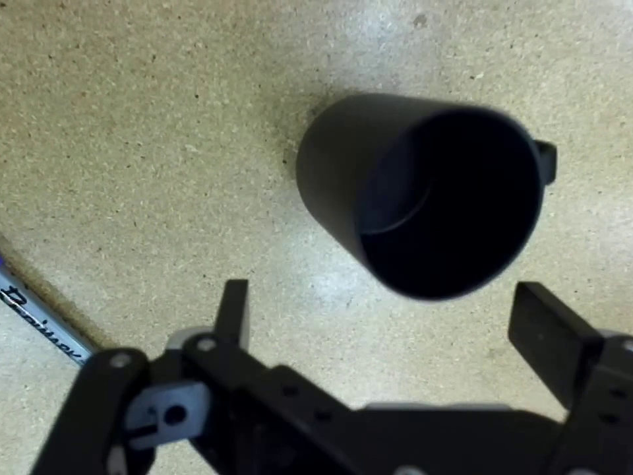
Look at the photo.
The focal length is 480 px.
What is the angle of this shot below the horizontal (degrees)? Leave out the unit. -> 63
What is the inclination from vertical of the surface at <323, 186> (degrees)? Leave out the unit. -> 4
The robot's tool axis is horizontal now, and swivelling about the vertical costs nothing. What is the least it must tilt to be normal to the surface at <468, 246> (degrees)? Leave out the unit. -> 3
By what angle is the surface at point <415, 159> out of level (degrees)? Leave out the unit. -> 7
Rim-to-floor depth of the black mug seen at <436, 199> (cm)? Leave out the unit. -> 8.6
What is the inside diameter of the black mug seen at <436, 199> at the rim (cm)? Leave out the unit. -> 7.9
